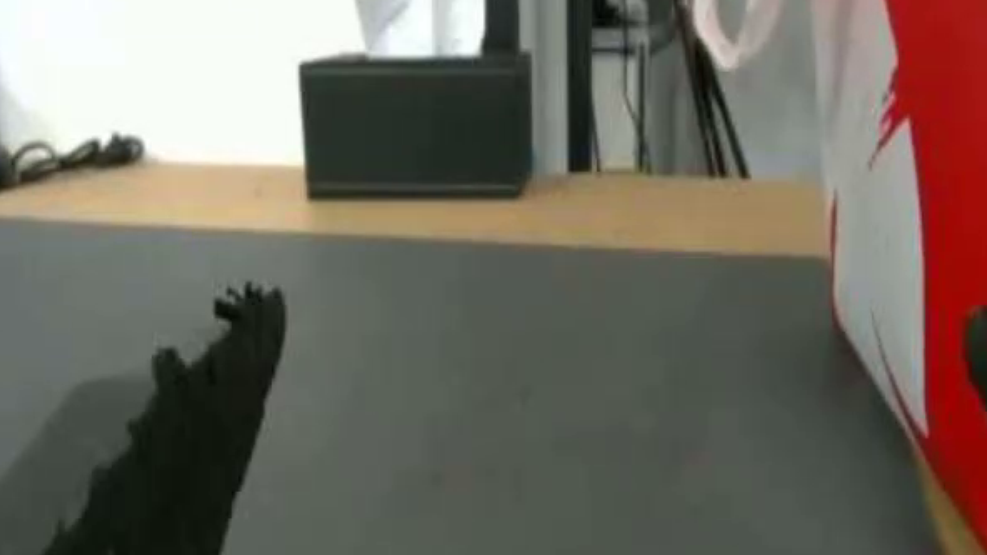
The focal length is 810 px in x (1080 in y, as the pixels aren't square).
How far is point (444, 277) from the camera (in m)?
0.551
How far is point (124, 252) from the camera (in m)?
0.611
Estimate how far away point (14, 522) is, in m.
0.080
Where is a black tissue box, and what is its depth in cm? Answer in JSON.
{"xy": [394, 129], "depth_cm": 73.7}
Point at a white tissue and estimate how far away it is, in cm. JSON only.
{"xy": [420, 4], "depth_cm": 76.7}
